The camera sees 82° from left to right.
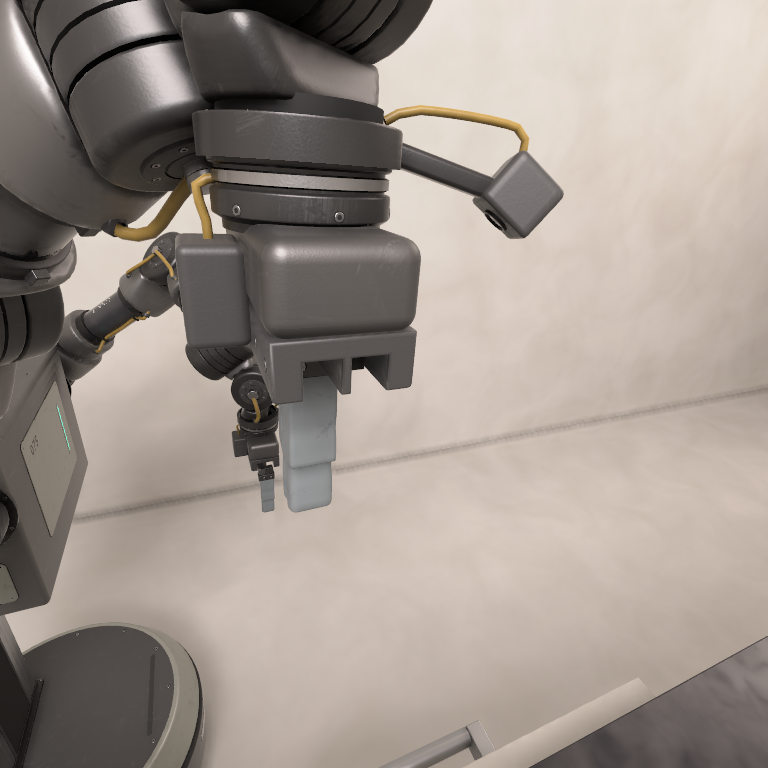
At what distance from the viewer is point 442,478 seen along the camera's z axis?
88.84 inches

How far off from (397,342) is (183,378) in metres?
1.800

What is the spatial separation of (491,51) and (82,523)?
2.468 meters

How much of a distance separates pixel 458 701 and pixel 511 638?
0.297 meters

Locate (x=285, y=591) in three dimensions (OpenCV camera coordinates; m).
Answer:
(-0.357, 0.752, 1.596)

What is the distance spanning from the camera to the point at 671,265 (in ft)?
8.438

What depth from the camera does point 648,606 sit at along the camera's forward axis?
165.5 centimetres

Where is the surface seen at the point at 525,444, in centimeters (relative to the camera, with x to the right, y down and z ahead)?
(83.8, 35.8, 260.7)

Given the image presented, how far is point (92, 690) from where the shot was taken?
1.030 m

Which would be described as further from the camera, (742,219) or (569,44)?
(742,219)

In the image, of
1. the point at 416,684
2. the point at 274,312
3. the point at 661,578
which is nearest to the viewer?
the point at 274,312

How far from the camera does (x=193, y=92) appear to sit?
5.64 inches

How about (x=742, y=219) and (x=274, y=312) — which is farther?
(x=742, y=219)

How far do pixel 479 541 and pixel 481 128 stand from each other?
171.2 centimetres

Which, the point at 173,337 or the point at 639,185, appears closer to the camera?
the point at 173,337

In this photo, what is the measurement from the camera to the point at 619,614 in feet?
5.298

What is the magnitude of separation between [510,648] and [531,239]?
1.724 m

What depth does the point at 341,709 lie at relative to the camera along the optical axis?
4.146 ft

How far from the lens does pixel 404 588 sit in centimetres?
164.5

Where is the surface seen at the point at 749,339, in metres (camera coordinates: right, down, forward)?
(2.697, -0.328, 3.248)

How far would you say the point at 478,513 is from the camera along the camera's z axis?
2.042 meters

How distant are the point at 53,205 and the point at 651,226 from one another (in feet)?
9.229

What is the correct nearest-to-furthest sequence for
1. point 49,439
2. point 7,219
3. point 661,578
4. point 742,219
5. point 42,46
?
1. point 42,46
2. point 7,219
3. point 49,439
4. point 661,578
5. point 742,219
